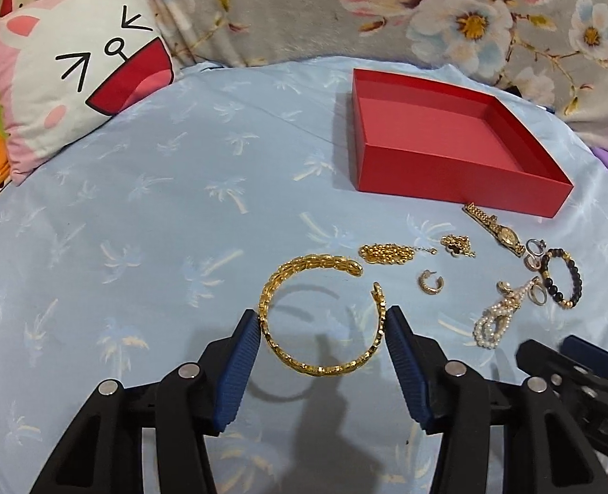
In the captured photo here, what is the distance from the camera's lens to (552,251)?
0.663 ft

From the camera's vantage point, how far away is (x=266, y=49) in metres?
0.479

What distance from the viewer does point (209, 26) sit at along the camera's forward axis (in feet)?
1.414

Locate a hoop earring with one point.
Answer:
[431,283]

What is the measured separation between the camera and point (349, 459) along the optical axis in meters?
0.117

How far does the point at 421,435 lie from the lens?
0.123 meters

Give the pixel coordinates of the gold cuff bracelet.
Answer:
(320, 316)

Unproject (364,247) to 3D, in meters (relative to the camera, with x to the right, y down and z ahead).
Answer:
(0.043, 0.000, 0.207)

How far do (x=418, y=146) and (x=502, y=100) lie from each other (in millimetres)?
294

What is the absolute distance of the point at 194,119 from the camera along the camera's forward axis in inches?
13.72

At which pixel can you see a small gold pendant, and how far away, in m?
(456, 245), 0.209 m

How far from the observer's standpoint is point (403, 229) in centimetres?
22.4

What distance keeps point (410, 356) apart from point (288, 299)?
0.108 metres

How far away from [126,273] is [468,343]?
0.241 meters

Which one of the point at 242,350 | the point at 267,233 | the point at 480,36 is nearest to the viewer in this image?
the point at 242,350

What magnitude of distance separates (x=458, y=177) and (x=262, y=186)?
6.91 inches

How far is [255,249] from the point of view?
0.206 meters

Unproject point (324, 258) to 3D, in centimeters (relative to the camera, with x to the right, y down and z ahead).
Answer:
(1.0, 0.5, 14.0)

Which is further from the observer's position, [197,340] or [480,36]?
[480,36]

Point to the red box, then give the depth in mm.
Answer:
[453,139], 332 mm

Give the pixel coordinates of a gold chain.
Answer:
(386,253)

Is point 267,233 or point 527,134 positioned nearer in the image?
point 267,233

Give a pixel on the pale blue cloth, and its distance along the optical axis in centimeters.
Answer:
[131,224], 22.0 centimeters
